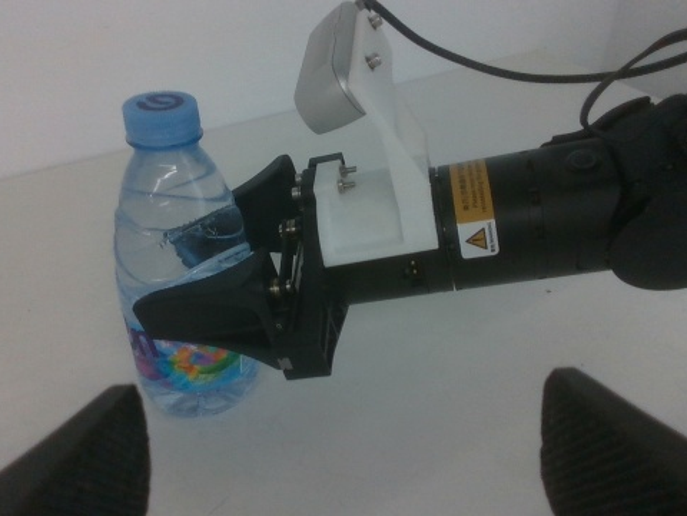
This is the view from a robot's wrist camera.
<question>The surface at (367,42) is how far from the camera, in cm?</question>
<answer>24.1 centimeters</answer>
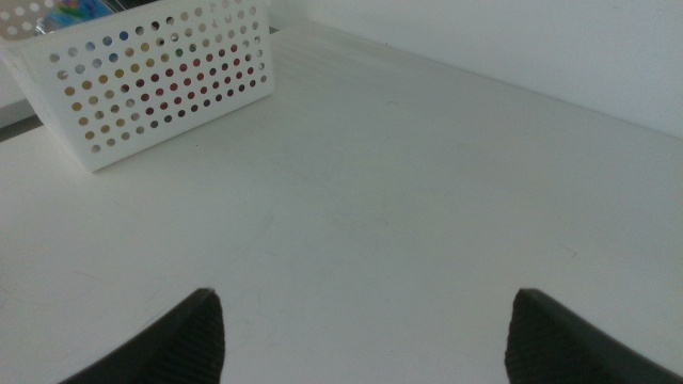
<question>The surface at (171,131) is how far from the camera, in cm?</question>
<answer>53.4 centimeters</answer>
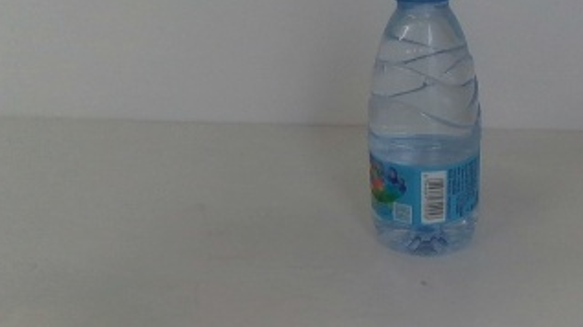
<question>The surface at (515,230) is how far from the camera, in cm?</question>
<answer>51.0 centimeters</answer>
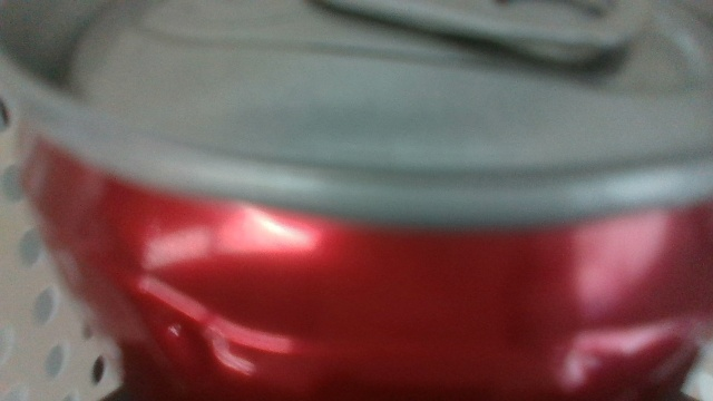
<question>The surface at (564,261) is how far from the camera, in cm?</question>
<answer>14.2 centimeters</answer>
